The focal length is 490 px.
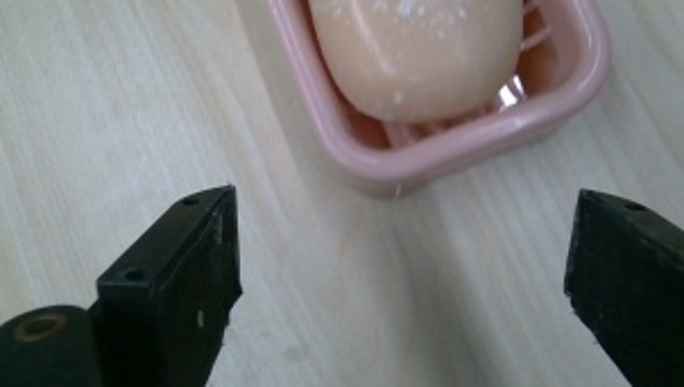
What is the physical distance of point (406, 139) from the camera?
0.137 metres

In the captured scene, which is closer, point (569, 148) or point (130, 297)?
point (130, 297)

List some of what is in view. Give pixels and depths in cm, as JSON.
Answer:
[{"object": "pink rectangular plastic soap dish", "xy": [567, 80], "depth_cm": 13.3}]

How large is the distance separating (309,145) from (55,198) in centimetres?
9.0

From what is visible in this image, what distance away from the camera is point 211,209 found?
0.285ft

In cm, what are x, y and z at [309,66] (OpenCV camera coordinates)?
(-0.9, -3.5, 13.7)

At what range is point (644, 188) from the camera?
0.520 feet

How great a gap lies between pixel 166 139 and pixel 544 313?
0.139 meters

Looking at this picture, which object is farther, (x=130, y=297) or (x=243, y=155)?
(x=243, y=155)

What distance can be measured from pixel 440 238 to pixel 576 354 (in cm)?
5.6

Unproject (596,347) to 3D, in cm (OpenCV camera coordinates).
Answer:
(8.1, 4.9, 15.5)

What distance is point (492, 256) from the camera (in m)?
0.160

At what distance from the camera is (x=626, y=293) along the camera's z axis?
0.240 feet

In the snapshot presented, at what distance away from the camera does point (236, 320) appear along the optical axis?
164 mm

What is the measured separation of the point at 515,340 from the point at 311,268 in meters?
0.069

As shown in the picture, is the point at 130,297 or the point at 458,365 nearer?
the point at 130,297

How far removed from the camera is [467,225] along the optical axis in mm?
161

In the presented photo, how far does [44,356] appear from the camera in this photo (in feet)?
0.195
